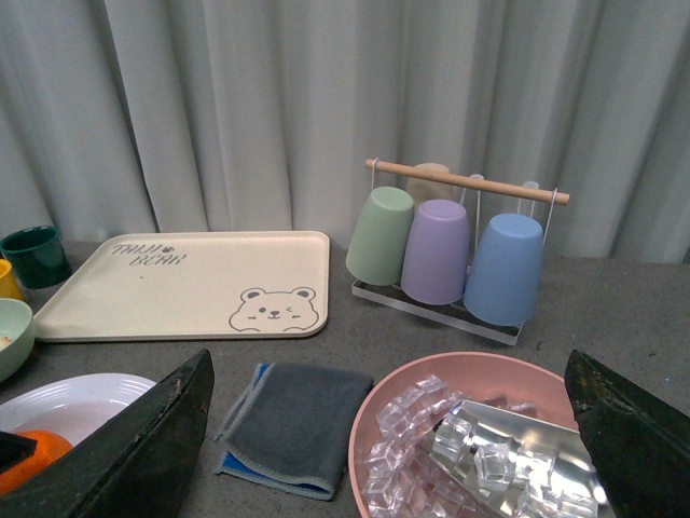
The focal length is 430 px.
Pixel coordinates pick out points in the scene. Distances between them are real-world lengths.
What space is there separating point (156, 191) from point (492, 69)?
54.6 cm

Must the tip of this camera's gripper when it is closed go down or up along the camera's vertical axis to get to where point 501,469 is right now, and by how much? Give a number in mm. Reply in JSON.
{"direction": "down", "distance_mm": 116}

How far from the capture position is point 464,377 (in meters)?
0.371

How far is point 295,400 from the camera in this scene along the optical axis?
430 mm

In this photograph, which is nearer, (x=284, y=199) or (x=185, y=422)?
(x=185, y=422)

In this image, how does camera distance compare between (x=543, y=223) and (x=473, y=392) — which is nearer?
(x=473, y=392)

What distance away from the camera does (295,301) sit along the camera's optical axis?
1.966 ft

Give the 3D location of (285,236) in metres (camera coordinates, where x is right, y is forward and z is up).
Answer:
(-0.106, 0.755, 0.048)

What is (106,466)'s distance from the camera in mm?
64

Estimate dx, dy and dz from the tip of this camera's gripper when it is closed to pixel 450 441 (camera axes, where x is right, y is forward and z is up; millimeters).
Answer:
(67, 205, -105)

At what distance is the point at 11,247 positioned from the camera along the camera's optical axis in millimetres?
623

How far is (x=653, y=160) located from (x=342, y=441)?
0.632 meters

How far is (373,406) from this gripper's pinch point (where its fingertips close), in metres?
0.246

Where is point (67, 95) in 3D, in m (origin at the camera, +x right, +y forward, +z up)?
(-0.400, 0.612, 0.243)

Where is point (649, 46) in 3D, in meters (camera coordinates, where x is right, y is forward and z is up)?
(0.398, 0.557, 0.285)

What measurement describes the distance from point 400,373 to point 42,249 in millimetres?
564

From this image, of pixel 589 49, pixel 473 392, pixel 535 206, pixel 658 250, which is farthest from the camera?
pixel 658 250

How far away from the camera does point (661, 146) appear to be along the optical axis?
63.6cm

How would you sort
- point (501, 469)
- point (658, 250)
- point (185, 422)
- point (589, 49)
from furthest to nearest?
1. point (658, 250)
2. point (589, 49)
3. point (501, 469)
4. point (185, 422)

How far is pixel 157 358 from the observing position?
1.664 feet

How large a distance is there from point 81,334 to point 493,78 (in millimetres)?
662

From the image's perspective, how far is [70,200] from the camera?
72.8 centimetres

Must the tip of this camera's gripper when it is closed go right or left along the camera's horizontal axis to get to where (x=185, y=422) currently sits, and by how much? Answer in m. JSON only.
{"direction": "left", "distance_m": 0.040}

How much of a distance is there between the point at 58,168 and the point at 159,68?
26.7cm

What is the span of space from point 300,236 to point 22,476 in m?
0.509

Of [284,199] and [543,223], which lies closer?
[543,223]

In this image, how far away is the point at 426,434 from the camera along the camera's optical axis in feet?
1.044
